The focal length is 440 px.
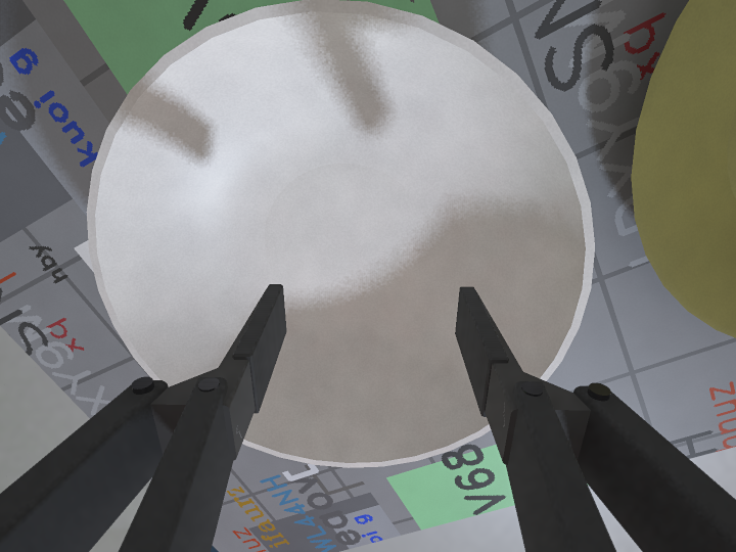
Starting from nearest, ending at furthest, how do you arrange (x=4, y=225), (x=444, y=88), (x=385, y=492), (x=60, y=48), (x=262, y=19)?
(x=262, y=19) → (x=444, y=88) → (x=60, y=48) → (x=4, y=225) → (x=385, y=492)

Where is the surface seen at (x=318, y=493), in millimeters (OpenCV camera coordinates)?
(-31, 134, 272)

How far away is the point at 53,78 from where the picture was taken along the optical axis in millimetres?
178

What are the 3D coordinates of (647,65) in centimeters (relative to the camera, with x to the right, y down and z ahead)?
(10.3, -7.7, 16.2)

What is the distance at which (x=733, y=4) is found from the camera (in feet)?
0.46

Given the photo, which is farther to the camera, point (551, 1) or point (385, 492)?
point (385, 492)

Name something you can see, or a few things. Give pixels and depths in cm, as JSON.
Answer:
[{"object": "bowl", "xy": [342, 214], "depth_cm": 19.0}]

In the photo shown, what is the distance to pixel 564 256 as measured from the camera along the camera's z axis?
15.7cm

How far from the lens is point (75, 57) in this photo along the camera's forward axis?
0.17 m

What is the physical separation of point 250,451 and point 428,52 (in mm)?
231

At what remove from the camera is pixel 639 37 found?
6.23 inches

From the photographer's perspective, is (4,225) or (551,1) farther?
(4,225)

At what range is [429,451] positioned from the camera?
190 mm

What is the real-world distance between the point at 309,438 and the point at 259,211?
0.346 ft

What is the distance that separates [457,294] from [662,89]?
10.5 cm

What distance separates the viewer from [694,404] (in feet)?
0.74

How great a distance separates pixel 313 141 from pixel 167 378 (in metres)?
0.12

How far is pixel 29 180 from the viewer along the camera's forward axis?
7.76 inches
